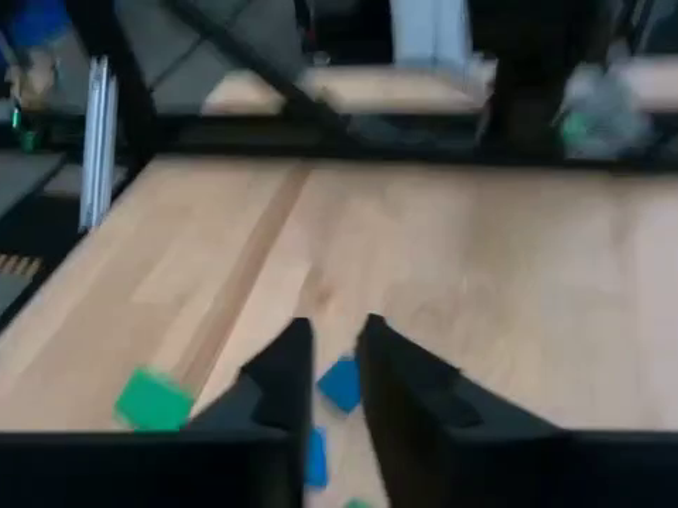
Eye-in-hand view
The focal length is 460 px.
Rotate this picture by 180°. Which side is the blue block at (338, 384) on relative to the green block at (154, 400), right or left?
Left.

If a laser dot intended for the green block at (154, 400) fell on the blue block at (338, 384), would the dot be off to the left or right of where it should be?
Right.

